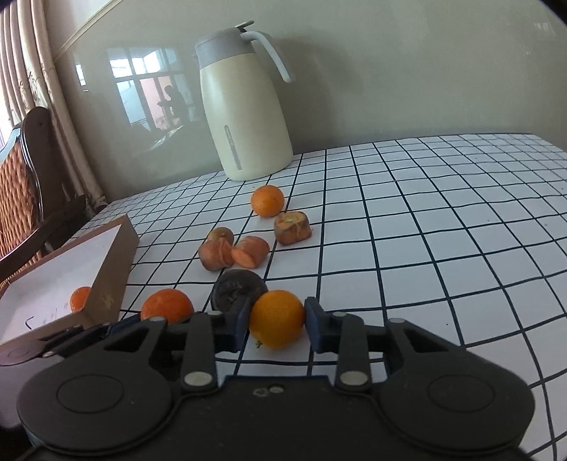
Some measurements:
[request] So how far away from us is the yellow-orange mandarin near (x=277, y=318) in this picture? A rough figure will do.
[reply] Approx. 125 millimeters.
[request] Please report how much more distance separates the camera from the point at (x=340, y=248) than from the point at (x=208, y=427). A rough figure will do.
[reply] Approx. 189 millimeters.
[request] camera to the point at (x=370, y=213) distance pls
A rough figure will do.
[reply] Approx. 263 millimeters.
[request] Distance, the yellow-orange mandarin near (x=277, y=318) to the point at (x=340, y=248)? A rough figure will do.
[reply] Approx. 123 millimeters.
